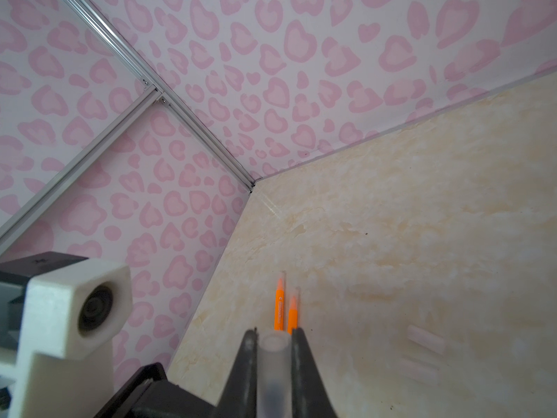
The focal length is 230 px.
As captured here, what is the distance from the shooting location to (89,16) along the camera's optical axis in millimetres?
557

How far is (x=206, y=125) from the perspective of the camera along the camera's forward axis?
0.75 m

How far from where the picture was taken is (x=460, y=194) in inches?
13.63

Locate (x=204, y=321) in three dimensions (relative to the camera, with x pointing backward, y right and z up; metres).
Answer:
(-0.544, -0.176, -0.248)

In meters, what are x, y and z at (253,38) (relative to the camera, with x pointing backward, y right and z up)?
(-0.508, -0.056, 0.347)

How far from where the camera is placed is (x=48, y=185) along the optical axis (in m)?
0.45

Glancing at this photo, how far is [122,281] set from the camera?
0.11m

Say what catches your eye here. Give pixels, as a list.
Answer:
- clear pen cap (273,365)

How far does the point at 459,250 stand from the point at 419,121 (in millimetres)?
291

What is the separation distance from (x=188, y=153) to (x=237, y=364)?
74.1 centimetres

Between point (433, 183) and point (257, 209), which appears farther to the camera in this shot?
point (257, 209)

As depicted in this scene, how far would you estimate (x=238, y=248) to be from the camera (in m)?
0.63

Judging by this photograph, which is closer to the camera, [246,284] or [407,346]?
[407,346]

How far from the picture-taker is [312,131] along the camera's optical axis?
2.079ft

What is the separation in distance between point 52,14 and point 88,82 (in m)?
0.14

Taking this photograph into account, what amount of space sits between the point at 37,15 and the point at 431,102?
87.5 centimetres

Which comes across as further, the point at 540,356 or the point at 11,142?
the point at 11,142

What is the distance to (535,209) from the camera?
0.28 meters
